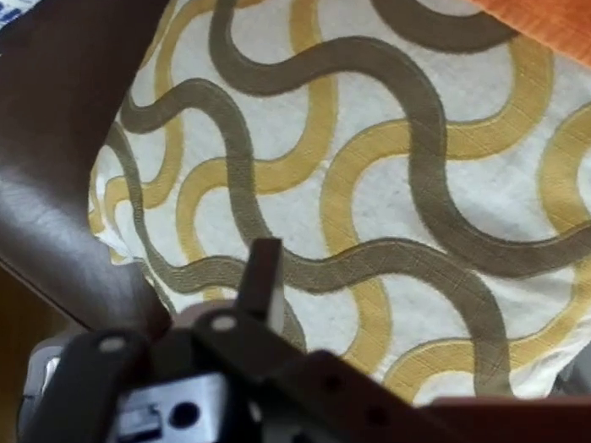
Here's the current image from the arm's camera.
further back: the point at (36,15) or the point at (511,188) ... The point at (36,15).
the point at (106,51)/the point at (309,124) closer to camera ... The point at (309,124).
the point at (475,385) depth (from camera) ... 37 centimetres.
the point at (491,159) observed depth ... 34 centimetres.
the point at (515,66) depth ... 32 centimetres.
d(the point at (36,15), the point at (511,188)) ... 42 centimetres.
dist the point at (309,124) to the point at (491,159) ... 11 centimetres.
